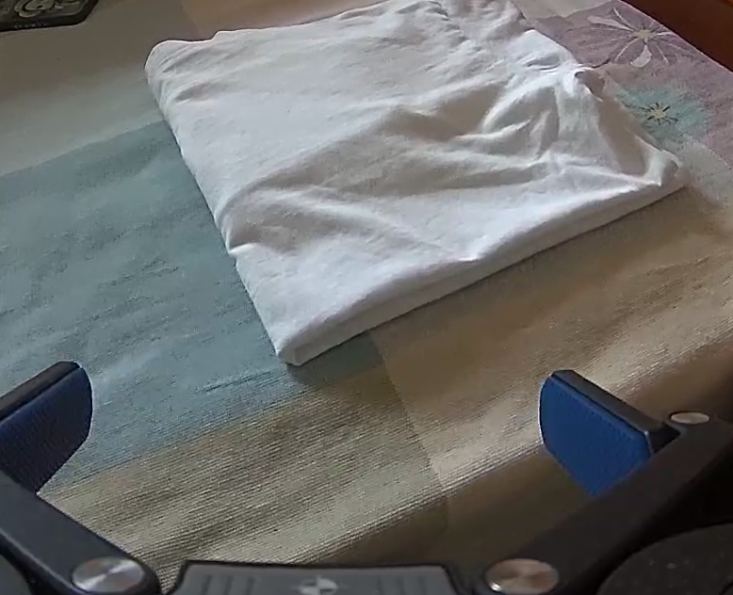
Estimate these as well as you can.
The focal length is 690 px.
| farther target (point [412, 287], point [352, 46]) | Point [352, 46] |
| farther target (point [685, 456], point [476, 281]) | Point [476, 281] |
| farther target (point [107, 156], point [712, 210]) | Point [107, 156] |
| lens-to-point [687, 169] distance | 13.9 inches |
